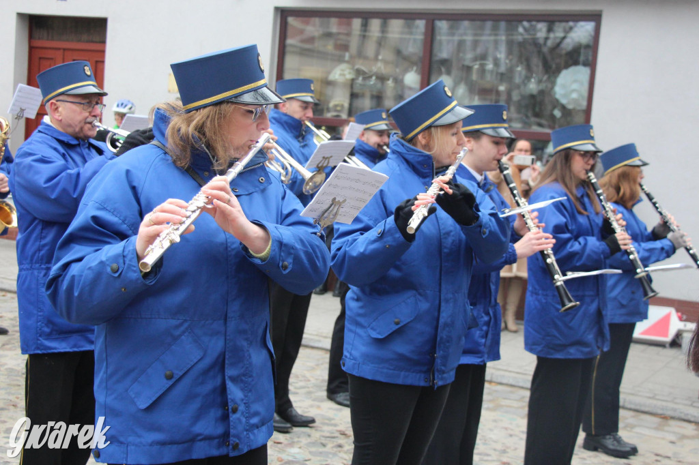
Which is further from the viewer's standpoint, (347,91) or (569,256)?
(347,91)

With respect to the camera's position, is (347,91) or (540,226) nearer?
(540,226)

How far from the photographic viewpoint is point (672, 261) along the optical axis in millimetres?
8047

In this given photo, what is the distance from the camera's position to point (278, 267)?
2.29 m

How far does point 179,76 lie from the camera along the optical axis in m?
2.34

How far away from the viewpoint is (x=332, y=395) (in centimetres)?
584

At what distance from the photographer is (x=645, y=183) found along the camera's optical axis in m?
8.15

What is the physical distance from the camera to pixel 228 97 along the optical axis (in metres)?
2.33

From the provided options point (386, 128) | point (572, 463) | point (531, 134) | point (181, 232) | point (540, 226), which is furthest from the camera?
point (531, 134)

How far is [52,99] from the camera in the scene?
13.0 feet

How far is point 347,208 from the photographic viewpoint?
2.91 meters

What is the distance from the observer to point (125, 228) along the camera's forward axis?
2.26m

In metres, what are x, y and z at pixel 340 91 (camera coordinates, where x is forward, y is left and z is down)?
(10.04, 0.11, -1.87)

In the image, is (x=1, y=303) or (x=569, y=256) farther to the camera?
(x=1, y=303)

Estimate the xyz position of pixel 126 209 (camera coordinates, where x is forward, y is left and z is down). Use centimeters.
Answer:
(226, 66, -7)

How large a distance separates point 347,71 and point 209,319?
8.09 m

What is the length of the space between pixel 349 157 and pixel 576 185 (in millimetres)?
1856

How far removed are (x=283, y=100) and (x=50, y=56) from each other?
1043 centimetres

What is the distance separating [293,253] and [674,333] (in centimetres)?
671

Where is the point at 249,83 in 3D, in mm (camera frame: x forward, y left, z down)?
(2361, 311, -463)

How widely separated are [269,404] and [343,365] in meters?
0.81

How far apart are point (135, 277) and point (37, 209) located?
5.86 feet

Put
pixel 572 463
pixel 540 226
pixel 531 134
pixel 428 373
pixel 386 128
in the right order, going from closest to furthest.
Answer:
1. pixel 428 373
2. pixel 540 226
3. pixel 572 463
4. pixel 386 128
5. pixel 531 134
